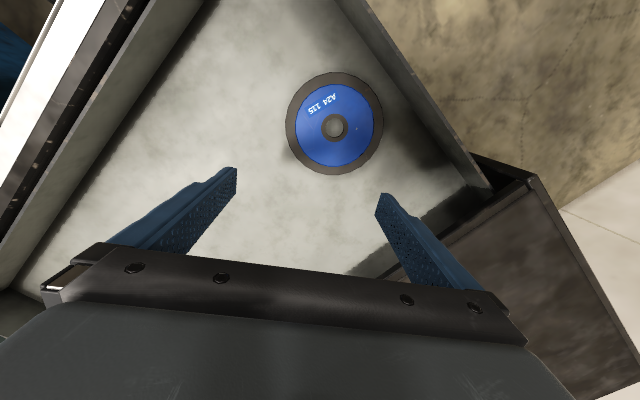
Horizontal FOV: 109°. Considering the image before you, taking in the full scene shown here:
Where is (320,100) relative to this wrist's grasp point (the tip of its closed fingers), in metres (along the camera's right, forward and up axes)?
(0.010, 0.044, 0.103)

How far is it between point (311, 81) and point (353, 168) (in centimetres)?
10.9

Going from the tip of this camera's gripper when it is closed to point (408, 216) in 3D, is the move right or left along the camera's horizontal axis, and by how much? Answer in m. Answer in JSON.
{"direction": "right", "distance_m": 0.074}

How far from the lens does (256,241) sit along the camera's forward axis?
13.02 inches

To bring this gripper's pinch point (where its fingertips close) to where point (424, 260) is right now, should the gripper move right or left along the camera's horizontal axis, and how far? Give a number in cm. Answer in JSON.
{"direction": "right", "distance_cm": 6.7}

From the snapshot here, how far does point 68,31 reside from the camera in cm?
18.0

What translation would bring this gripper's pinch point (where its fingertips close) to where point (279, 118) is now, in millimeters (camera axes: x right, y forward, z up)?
(-37, 57, 88)

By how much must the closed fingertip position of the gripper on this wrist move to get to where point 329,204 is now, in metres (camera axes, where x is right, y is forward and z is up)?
(0.023, 0.103, -0.013)

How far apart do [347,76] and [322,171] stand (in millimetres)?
108

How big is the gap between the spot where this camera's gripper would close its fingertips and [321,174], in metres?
0.090

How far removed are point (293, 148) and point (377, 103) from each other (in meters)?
0.108

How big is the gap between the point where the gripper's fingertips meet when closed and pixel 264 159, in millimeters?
105

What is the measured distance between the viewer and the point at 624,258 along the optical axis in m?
1.070

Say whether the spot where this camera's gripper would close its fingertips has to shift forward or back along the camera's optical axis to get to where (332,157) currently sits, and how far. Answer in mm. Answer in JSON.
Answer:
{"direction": "forward", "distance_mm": 71}

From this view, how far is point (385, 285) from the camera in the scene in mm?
79

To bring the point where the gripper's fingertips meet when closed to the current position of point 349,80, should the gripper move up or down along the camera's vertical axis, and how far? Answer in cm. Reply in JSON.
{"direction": "up", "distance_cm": 12.2}

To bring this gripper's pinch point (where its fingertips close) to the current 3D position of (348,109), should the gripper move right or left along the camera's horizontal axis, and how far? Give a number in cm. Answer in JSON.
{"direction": "right", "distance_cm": 4.2}

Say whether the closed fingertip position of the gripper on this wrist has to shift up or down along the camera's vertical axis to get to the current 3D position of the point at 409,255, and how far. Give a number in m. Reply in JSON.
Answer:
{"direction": "down", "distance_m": 0.042}

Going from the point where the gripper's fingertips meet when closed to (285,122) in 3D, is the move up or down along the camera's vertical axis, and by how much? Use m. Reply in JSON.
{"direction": "up", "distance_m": 0.082}

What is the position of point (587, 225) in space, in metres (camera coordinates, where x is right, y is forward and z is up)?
(1.466, 1.255, -0.140)
